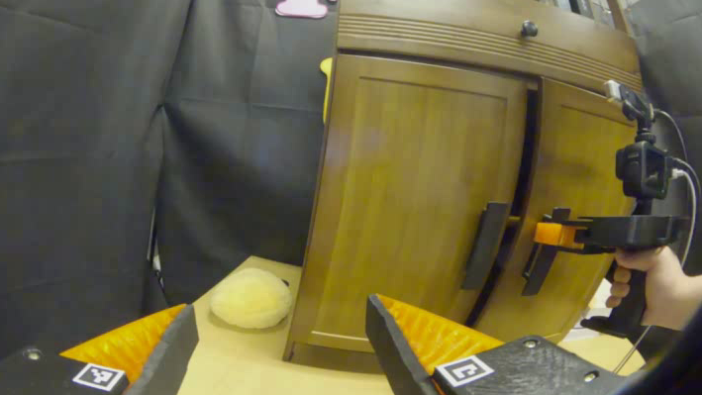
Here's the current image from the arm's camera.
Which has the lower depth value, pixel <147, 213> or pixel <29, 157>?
pixel <29, 157>
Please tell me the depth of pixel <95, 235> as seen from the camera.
718 millimeters
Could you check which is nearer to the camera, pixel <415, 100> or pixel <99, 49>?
pixel <415, 100>
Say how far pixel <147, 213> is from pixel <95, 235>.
214 millimeters
